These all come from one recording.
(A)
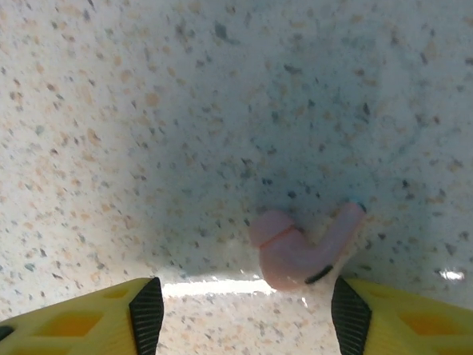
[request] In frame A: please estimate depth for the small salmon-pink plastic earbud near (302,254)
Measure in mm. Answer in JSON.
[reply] {"result_mm": 88}
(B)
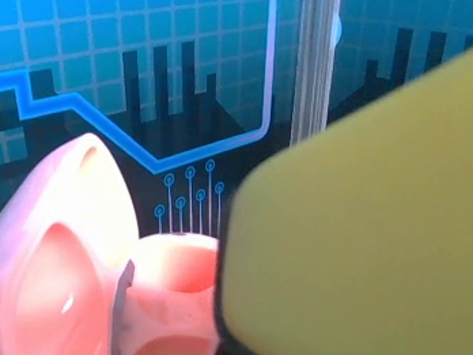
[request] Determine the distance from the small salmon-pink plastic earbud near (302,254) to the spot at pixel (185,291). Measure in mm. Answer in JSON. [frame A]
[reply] {"result_mm": 43}
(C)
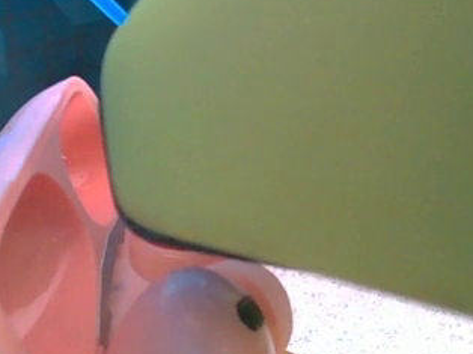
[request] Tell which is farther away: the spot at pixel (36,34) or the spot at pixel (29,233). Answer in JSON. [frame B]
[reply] {"result": "spot at pixel (36,34)"}
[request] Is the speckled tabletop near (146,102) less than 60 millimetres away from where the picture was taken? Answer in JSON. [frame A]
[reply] {"result": false}
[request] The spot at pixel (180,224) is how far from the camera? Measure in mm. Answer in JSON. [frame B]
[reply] {"result_mm": 729}
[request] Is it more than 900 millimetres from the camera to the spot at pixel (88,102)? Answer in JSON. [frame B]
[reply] {"result": false}
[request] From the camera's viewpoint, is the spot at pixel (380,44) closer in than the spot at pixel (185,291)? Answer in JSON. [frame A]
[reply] {"result": true}
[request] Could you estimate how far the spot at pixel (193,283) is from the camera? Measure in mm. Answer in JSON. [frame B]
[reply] {"result_mm": 95}
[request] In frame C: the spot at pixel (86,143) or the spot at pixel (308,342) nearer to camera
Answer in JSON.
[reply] {"result": "spot at pixel (86,143)"}
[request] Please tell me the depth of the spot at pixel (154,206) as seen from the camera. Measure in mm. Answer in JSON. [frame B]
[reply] {"result_mm": 686}
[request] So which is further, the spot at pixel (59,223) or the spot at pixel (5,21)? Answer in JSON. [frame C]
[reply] {"result": "spot at pixel (5,21)"}
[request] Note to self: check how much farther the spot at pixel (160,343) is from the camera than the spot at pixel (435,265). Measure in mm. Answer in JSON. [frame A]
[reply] {"result_mm": 31}
